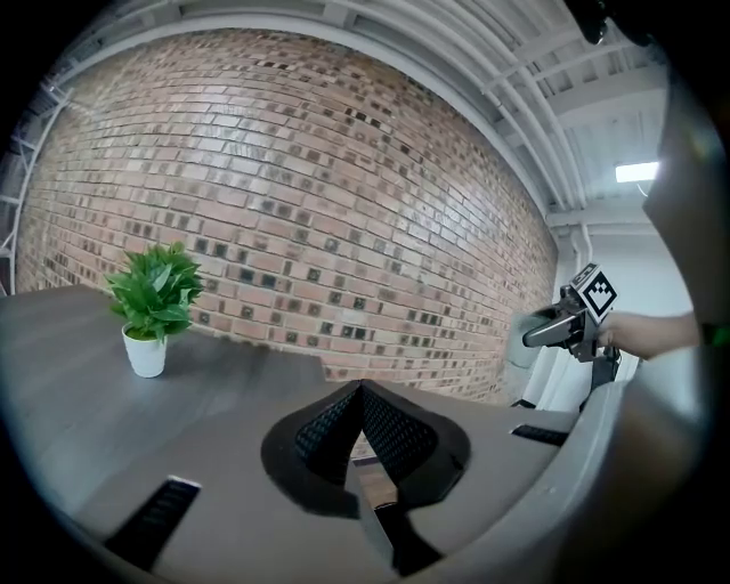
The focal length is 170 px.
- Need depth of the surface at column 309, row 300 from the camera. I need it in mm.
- Roughly 590 mm.
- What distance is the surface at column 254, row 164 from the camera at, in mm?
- The depth is 456 mm.
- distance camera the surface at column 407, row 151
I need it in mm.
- Roughly 650 mm from the viewpoint.
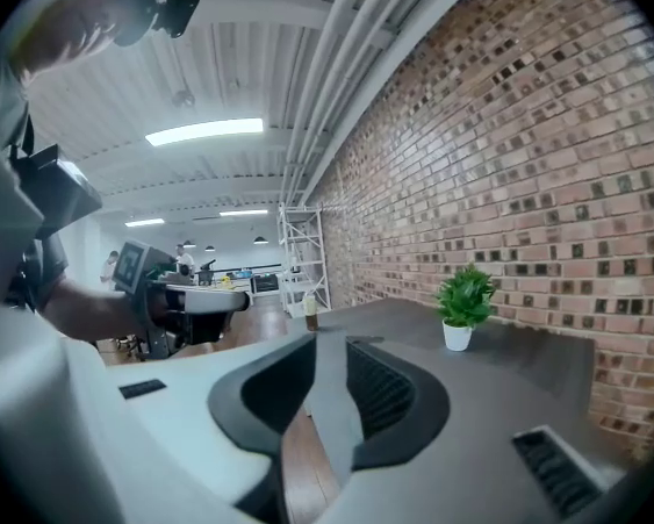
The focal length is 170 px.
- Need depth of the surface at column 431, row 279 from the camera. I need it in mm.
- Roughly 914 mm.
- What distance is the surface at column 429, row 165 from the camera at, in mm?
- The depth is 790 mm.
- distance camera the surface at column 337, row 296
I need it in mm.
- Roughly 2470 mm from the viewpoint.
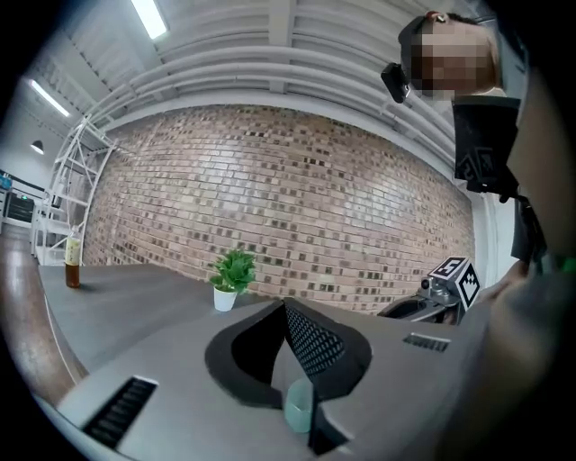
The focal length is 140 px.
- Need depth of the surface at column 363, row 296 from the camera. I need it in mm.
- Roughly 859 mm.
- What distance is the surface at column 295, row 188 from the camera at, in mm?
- The depth is 931 mm.
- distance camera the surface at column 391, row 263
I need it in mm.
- Roughly 912 mm from the viewpoint.
